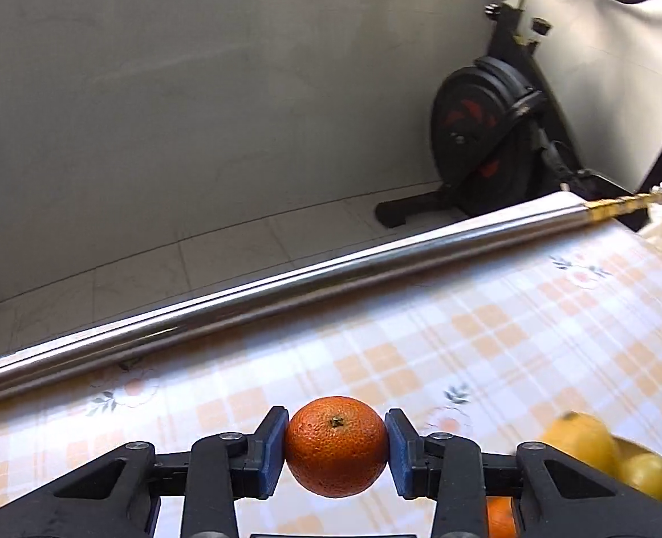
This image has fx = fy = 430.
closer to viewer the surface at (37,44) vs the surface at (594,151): The surface at (37,44)
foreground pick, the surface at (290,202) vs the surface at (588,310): The surface at (588,310)
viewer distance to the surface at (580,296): 36.3 centimeters
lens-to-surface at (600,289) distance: 37.1 centimeters
